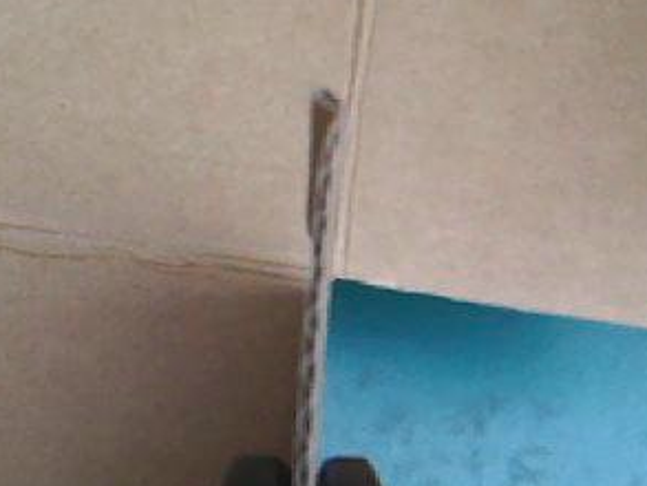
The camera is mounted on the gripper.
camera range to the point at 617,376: 24.7 centimetres
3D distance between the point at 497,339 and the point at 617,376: 2.9 centimetres
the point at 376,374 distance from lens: 23.1 centimetres
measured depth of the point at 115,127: 22.0 centimetres
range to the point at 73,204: 21.5 centimetres
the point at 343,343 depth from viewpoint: 23.0 centimetres
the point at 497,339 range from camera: 24.1 centimetres
